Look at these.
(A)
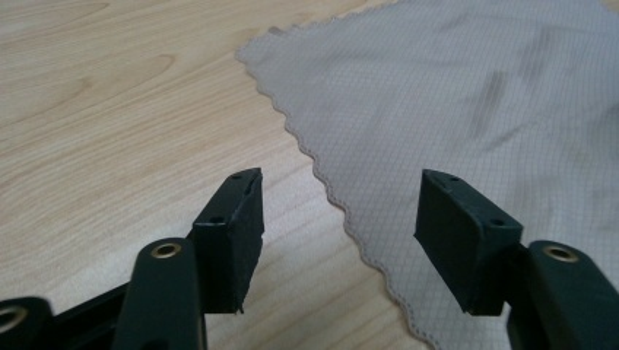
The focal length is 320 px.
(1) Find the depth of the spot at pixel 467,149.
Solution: 5.9 in
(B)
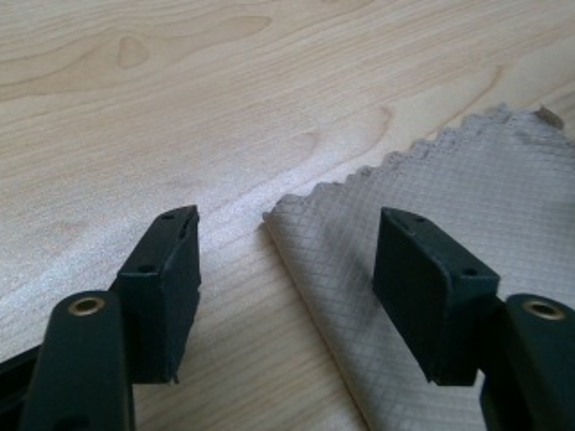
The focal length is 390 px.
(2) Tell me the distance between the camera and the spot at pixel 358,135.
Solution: 5.7 in
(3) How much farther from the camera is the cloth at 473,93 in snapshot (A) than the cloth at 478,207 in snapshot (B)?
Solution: 1.3 in
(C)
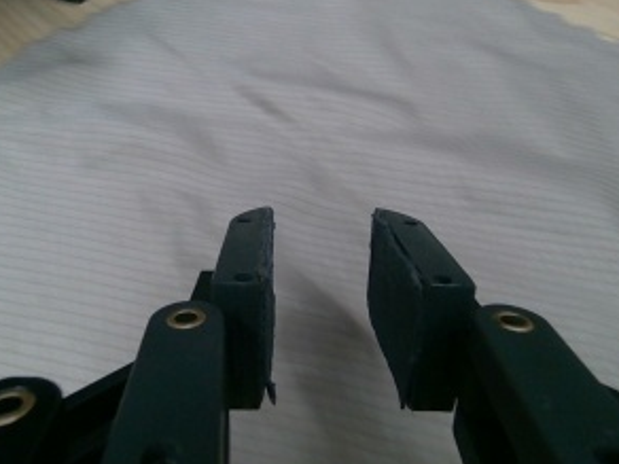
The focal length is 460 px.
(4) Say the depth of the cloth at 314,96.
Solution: 6.5 in
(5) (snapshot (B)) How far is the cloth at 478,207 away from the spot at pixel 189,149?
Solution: 3.9 in
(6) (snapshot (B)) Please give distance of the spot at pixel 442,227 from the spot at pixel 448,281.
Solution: 2.1 in
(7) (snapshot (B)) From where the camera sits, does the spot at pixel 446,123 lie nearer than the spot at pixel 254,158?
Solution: No
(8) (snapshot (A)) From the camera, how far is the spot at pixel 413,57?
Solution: 7.2 in
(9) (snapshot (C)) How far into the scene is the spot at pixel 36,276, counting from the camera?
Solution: 5.0 in
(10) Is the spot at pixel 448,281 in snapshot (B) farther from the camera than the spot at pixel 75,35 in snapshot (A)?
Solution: No
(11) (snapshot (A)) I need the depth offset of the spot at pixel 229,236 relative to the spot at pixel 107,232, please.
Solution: -2.0 in
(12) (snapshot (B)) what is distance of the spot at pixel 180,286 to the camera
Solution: 3.0 in
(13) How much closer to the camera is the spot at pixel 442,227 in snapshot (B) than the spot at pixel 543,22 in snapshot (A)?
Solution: 3.6 in
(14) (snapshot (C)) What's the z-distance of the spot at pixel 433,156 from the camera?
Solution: 6.0 in
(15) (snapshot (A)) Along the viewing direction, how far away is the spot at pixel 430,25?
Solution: 7.9 in
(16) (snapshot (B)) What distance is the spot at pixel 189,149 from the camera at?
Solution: 5.0 in
